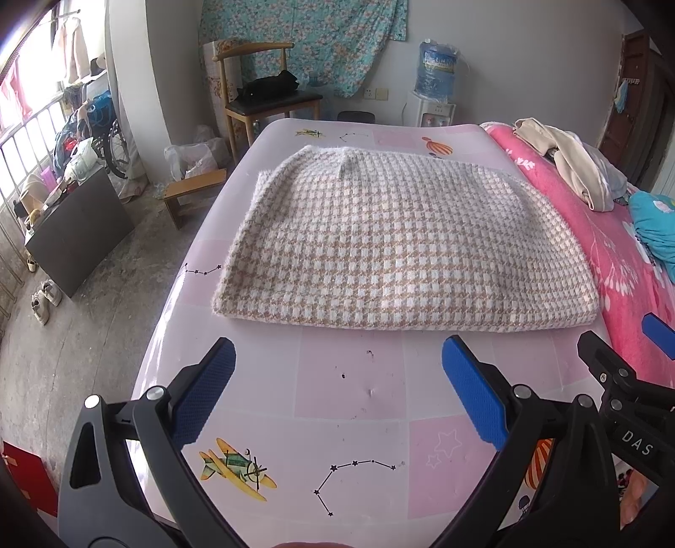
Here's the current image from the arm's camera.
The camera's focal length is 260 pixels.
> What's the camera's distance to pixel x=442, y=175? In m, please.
0.32 meters
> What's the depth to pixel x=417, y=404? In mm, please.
198 millimeters
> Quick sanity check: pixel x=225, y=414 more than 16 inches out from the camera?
no
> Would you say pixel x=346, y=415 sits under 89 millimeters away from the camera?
no
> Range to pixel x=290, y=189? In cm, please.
32 centimeters
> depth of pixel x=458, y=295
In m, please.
0.23 meters
